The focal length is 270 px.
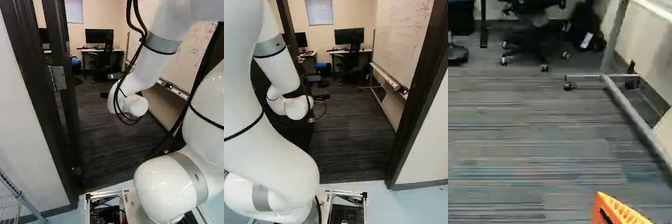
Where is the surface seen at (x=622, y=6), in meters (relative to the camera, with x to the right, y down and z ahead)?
(0.358, -0.656, 1.916)

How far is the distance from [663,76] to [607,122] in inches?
19.17

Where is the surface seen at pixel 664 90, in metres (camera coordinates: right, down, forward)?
(0.642, -0.131, 1.990)

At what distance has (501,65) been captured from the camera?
2.383 m

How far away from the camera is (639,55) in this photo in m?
2.304

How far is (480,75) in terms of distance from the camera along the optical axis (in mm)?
2175

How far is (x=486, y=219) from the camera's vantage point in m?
1.082

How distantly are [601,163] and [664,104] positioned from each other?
699mm

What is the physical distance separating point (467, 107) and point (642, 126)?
3.543 feet

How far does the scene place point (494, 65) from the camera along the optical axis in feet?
7.769

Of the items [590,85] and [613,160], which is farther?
[590,85]

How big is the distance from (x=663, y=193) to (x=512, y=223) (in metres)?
0.750

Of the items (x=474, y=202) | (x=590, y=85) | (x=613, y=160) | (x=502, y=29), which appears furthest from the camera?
(x=502, y=29)

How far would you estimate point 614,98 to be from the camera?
209.9 centimetres

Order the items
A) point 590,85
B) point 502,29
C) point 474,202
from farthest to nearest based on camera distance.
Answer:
point 502,29, point 590,85, point 474,202

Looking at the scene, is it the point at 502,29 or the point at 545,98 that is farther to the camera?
the point at 502,29

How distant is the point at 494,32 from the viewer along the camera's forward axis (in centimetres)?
305.3

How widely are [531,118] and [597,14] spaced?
1.749 m

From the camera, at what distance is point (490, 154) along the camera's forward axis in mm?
1420

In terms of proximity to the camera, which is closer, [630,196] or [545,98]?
[630,196]

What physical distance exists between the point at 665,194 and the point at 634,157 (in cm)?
25.7

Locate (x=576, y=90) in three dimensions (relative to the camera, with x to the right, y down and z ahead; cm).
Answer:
(10.2, -16.2, 215.3)

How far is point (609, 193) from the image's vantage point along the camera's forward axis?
1346 millimetres
